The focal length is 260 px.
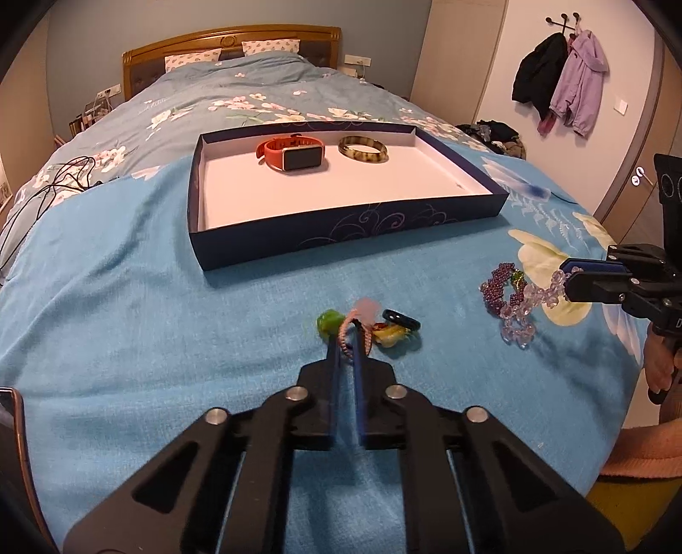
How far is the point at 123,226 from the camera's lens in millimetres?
160

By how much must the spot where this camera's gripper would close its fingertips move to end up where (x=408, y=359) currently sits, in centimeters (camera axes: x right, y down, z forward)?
(3.5, 1.1, 0.4)

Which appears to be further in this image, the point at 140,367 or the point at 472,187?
the point at 472,187

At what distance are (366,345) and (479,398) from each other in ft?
0.24

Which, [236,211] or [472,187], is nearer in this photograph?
[236,211]

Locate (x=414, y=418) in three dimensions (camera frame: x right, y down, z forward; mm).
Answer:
(20, 41, 65)

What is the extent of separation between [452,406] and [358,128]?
32.7 cm

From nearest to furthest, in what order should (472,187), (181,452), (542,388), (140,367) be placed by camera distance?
1. (181,452)
2. (140,367)
3. (542,388)
4. (472,187)

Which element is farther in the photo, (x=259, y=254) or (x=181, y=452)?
(x=259, y=254)

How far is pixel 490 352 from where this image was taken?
0.468 ft

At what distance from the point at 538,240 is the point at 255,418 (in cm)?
31.9

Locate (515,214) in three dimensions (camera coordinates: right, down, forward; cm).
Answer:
(21.3, -7.5, 27.1)

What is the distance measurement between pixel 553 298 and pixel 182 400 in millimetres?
209

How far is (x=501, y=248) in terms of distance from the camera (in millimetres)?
218

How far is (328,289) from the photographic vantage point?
0.16 metres

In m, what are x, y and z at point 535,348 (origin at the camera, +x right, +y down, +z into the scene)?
(0.138, 0.054, 0.147)

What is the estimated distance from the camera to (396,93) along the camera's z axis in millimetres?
2164

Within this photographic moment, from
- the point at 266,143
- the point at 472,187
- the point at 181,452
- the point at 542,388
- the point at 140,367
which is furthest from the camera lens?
the point at 472,187

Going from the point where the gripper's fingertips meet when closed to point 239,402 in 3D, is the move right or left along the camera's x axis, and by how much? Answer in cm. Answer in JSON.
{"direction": "left", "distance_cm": 4.8}

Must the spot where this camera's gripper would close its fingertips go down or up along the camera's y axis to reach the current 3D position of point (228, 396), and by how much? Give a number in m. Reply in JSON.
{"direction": "down", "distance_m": 0.023}

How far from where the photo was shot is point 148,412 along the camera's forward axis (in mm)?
89

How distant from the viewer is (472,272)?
0.19 metres

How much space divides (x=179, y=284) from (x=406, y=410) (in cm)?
14.7

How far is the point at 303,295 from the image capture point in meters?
0.15

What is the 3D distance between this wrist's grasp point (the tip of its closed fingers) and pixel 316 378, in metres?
0.04

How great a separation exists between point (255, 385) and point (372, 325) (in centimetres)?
6.8

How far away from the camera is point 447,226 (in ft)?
0.73
